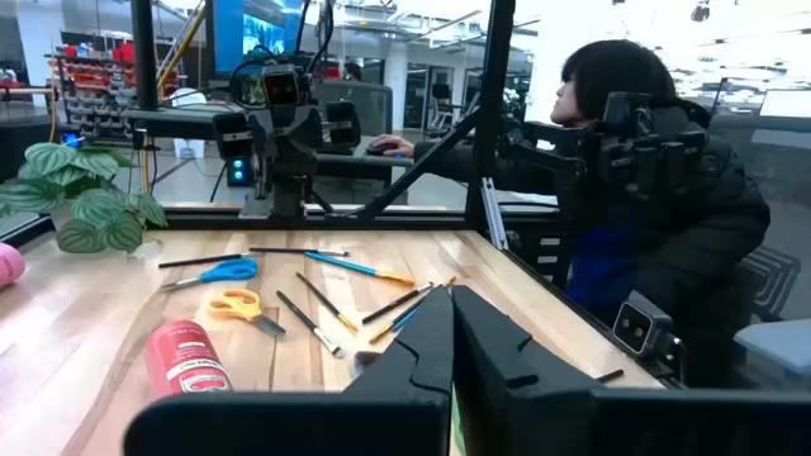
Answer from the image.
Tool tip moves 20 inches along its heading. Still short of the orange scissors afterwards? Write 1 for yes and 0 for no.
0
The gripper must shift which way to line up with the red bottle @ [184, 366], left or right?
left
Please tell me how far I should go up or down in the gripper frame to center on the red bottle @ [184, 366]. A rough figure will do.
down: 5 inches
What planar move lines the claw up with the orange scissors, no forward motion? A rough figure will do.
left: 8 inches and down: 7 inches
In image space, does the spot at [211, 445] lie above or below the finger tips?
below
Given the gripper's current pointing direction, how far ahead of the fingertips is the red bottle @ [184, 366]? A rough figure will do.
6 inches
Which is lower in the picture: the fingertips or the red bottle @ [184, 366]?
the red bottle @ [184, 366]
